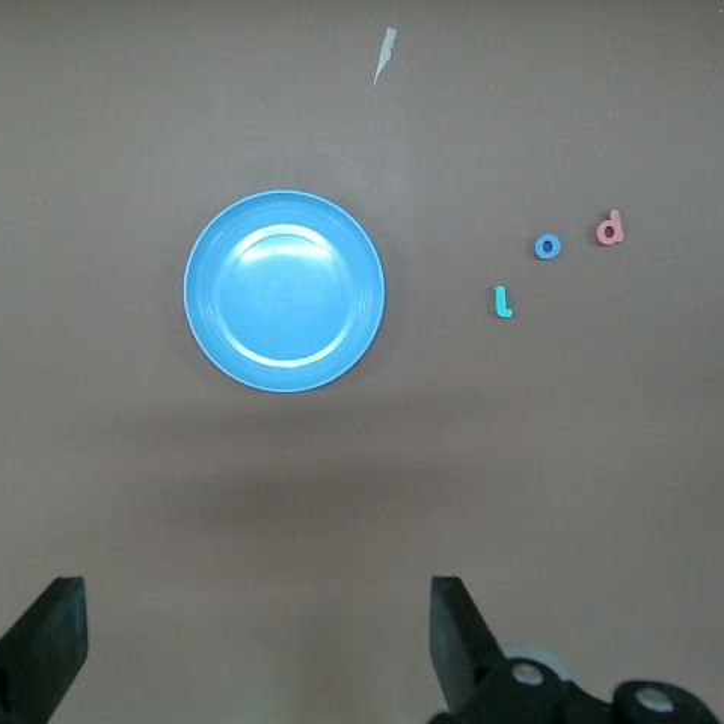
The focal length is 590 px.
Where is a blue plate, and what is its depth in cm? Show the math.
Location: (284, 272)
Edges: (284, 190), (284, 391)
Apparent span = 391 - 190 = 201 px
True span ≈ 19.8 cm
Depth = focal length · true span / apparent span = 590 · 19.8 / 201 = 58.1 cm
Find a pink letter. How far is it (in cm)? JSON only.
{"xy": [613, 225], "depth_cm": 57.9}
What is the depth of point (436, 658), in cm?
14.6
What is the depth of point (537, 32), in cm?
55.8
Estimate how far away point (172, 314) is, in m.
0.604
